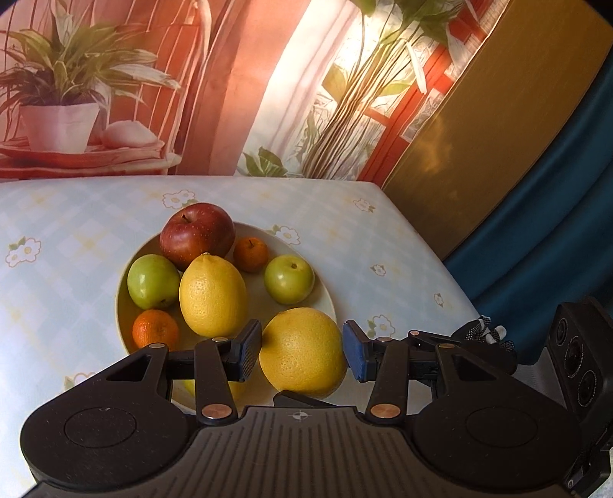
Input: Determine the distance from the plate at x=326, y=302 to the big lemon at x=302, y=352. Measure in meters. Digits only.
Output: 0.143
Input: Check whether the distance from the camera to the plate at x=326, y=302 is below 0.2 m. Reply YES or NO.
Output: NO
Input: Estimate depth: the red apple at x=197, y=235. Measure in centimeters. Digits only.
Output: 22.1
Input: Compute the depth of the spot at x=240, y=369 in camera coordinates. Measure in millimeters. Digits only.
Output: 97
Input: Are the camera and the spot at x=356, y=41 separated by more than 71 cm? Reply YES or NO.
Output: NO
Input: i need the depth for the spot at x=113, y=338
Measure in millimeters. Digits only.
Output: 192
